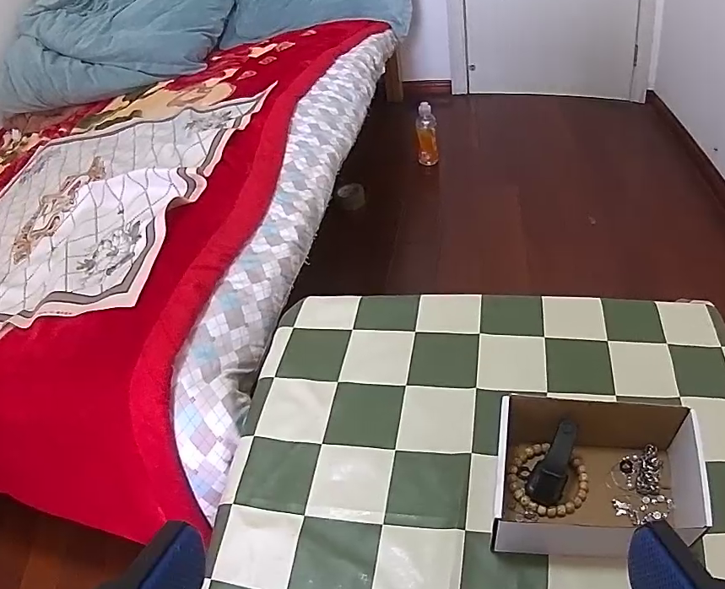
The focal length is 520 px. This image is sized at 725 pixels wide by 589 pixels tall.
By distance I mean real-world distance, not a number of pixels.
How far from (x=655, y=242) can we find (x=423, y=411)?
1.220 meters

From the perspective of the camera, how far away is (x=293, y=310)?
26.75 inches

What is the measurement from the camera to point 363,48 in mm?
1532

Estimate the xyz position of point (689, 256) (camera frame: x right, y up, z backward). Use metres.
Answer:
(0.962, 0.147, -1.324)

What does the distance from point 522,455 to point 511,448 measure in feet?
0.046

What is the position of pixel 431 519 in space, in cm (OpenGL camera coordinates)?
(6.1, -20.5, -43.8)

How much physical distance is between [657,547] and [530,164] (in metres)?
1.867

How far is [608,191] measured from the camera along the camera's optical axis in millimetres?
1613

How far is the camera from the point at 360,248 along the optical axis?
152.6cm

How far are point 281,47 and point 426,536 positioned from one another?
1.687m

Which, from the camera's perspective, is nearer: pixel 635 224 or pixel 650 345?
pixel 650 345

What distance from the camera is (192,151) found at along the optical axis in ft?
3.318

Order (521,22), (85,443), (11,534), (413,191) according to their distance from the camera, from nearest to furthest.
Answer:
(85,443) < (11,534) < (413,191) < (521,22)

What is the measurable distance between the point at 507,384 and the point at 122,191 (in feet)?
2.687

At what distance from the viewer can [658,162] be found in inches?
68.76

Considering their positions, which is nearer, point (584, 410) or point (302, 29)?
point (584, 410)

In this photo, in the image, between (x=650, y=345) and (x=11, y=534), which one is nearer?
(x=650, y=345)

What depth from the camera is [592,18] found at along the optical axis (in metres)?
1.983

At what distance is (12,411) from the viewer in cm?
60.7

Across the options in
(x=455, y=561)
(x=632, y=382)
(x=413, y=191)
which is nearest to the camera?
(x=455, y=561)

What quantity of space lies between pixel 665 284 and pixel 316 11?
63.66 inches

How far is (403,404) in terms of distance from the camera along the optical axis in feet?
1.775

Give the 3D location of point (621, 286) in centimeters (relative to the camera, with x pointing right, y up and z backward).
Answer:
(68.8, 3.8, -126.4)
